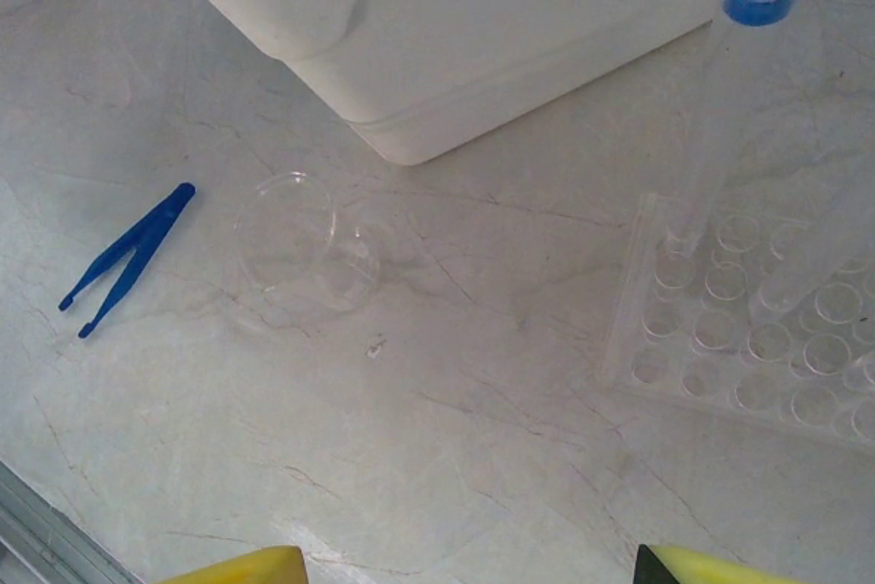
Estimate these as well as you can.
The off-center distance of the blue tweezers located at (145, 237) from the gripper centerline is 0.18 meters left.
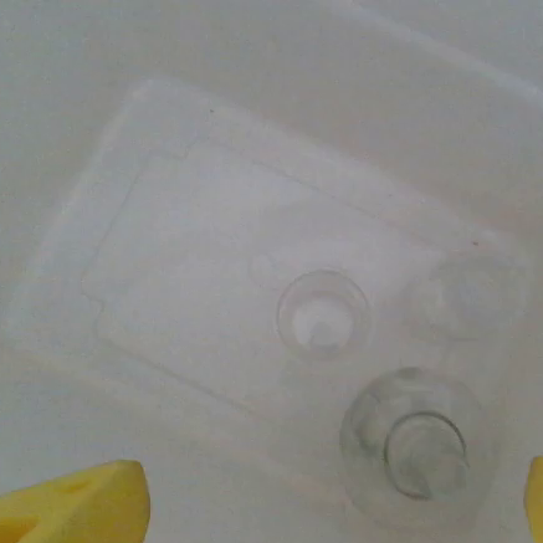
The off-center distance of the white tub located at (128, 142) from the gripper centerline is 0.13 meters left.
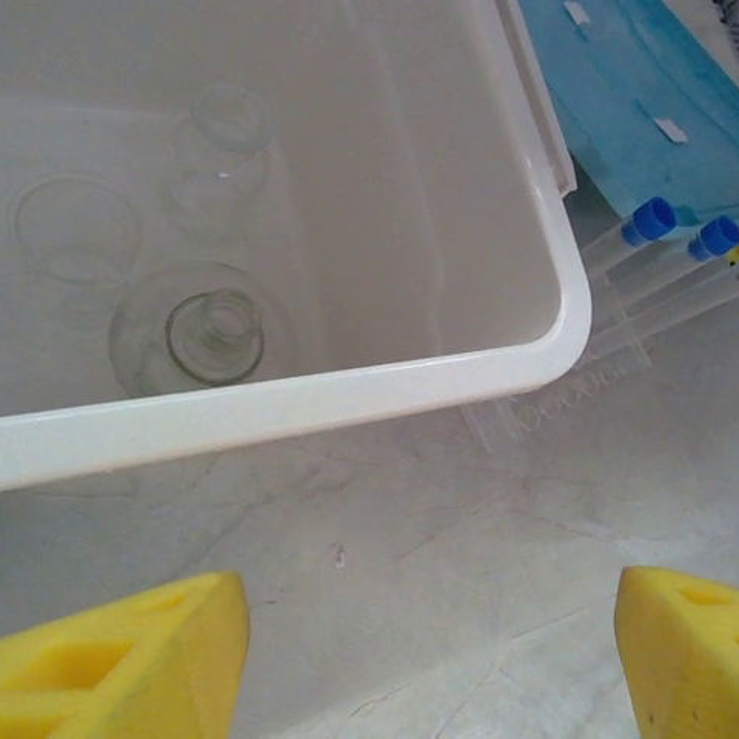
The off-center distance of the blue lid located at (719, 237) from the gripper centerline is 0.13 meters right.
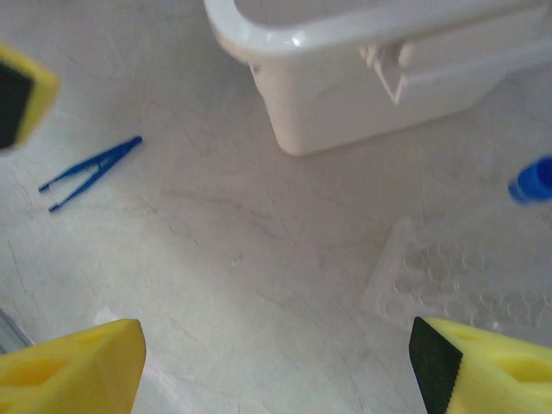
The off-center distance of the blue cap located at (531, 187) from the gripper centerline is 0.10 meters right.
